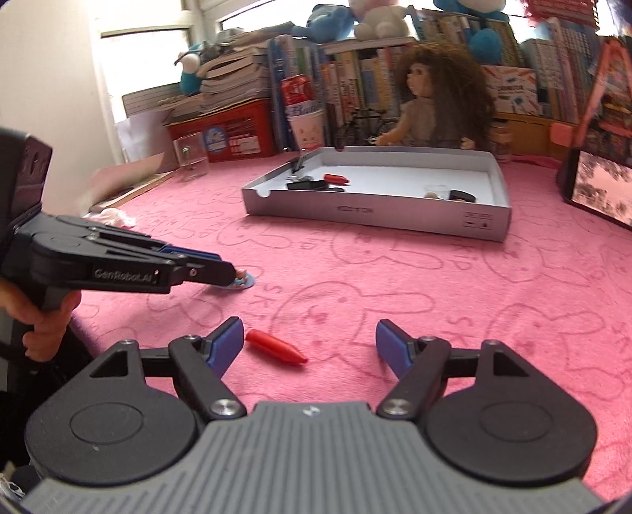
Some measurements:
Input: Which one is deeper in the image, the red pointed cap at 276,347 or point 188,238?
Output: point 188,238
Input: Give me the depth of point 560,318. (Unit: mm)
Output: 145 millimetres
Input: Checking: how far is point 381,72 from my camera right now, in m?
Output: 0.554 metres
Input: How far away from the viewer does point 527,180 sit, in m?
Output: 0.364 metres
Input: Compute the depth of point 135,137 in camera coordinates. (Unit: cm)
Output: 72.5 centimetres
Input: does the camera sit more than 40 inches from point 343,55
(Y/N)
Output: N
